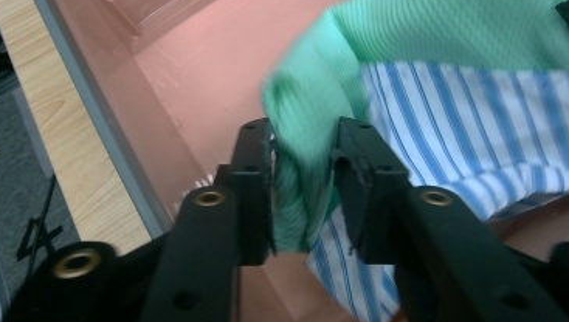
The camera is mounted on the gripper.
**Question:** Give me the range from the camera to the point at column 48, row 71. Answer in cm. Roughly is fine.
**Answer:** 24 centimetres.

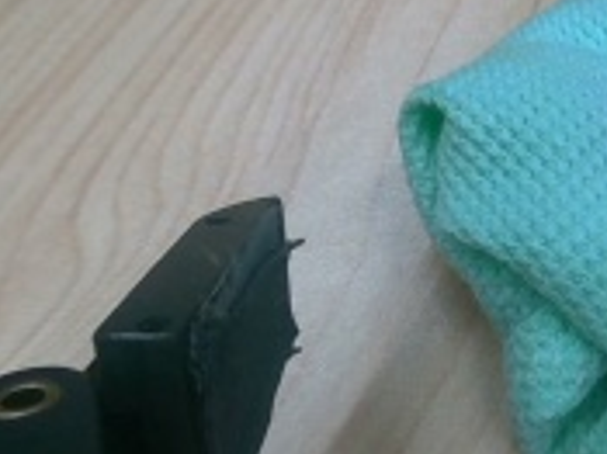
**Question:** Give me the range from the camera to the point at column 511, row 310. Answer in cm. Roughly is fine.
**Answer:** 10 centimetres.

